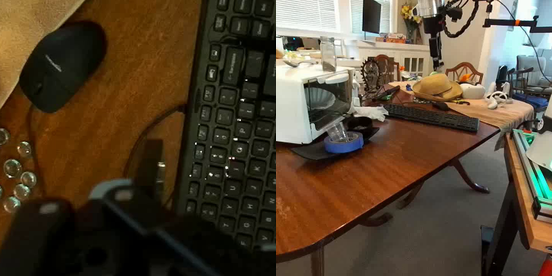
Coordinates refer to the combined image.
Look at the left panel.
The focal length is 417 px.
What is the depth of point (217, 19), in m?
0.377
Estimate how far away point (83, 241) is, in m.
0.110
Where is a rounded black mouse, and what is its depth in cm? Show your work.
Position in the image: (63, 66)
Edge pixels: (28, 98), (97, 24)
Size in pixels = sqrt((97 - 28)^2 + (98 - 24)^2) = 101 px
Physical size ≈ 10.7 cm
Distance from the camera = focal length * physical size / size in pixels = 417 * 10.7 / 101 = 44.2 cm
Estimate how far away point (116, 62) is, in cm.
42.6
